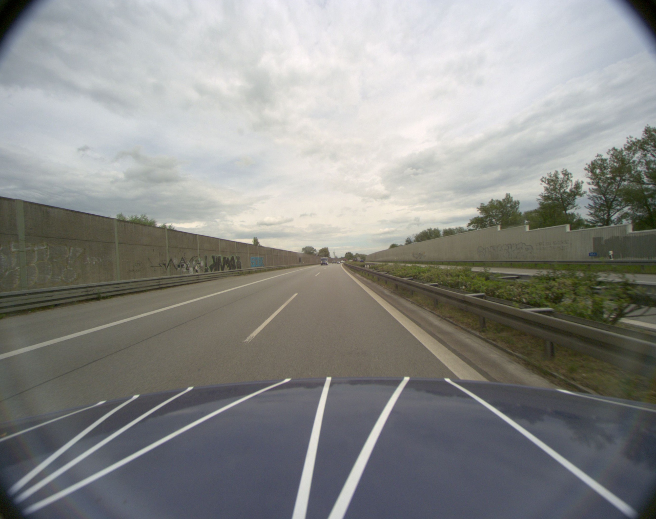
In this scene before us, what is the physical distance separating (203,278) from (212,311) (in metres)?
12.1

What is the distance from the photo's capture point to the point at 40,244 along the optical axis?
9.69 meters

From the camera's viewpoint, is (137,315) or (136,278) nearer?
(137,315)

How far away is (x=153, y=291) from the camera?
44.3 ft

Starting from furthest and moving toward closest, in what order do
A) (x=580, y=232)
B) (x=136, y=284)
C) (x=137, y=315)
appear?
(x=580, y=232), (x=136, y=284), (x=137, y=315)

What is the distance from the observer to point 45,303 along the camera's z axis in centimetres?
830

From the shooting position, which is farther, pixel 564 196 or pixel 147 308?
pixel 564 196

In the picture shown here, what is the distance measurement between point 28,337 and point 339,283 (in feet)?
42.1

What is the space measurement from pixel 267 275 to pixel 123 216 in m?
29.6

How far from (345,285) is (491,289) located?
921 cm

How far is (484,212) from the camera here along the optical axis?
66091 mm

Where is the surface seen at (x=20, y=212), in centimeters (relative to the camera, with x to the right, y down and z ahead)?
(-1219, -195, 909)

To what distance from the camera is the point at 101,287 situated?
34.0 ft

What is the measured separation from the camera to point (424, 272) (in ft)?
30.2

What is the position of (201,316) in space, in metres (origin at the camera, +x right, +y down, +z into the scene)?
(-3.98, 1.69, 7.18)

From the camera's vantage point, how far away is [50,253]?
395 inches

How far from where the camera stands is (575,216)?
4285 centimetres

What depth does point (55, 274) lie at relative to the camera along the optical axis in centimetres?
1017

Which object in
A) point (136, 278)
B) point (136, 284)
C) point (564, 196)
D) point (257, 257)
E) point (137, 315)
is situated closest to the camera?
point (137, 315)

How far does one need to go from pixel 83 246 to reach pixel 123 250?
2169mm

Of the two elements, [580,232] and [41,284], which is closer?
[41,284]

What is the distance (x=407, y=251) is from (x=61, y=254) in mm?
56771

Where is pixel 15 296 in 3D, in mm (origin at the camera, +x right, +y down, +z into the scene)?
(-10202, 1129, 7480)
